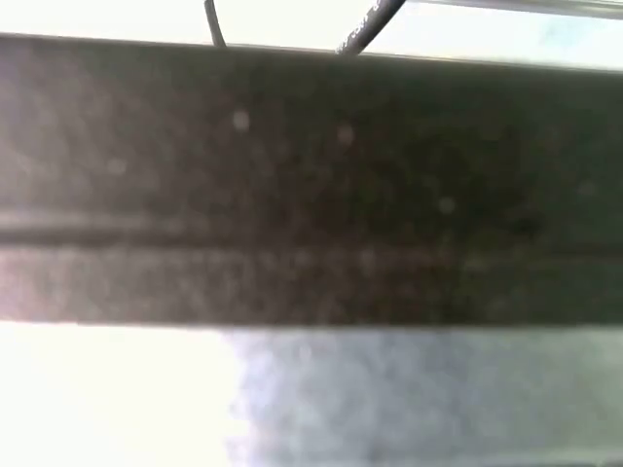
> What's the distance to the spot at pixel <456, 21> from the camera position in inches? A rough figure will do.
It's roughly 9 inches from the lens.
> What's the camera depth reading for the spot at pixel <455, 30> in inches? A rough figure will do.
The depth is 9 inches.
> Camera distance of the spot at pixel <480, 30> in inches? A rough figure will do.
It's 9 inches away.
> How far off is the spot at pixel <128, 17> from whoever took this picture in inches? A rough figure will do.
8 inches from the camera.
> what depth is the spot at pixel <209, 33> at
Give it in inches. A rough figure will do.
Estimated at 8 inches.
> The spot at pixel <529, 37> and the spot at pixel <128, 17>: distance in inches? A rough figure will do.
Somewhere around 9 inches.
